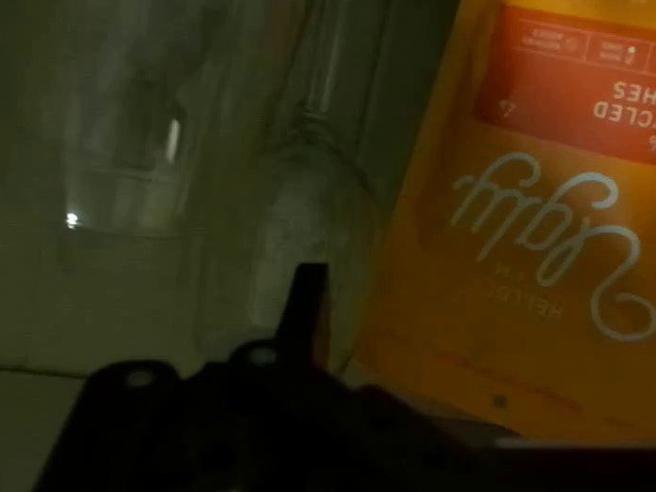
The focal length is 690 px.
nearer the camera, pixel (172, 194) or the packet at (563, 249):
pixel (172, 194)
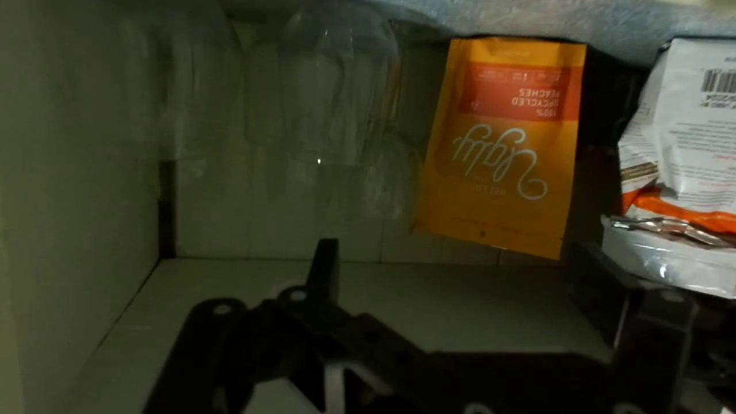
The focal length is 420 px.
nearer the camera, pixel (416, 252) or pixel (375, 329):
pixel (375, 329)
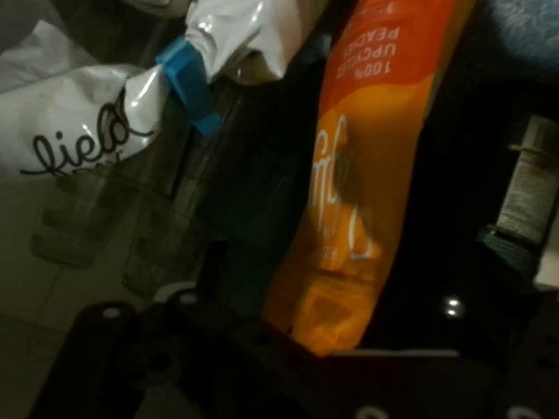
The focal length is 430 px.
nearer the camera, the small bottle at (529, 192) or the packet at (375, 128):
packet
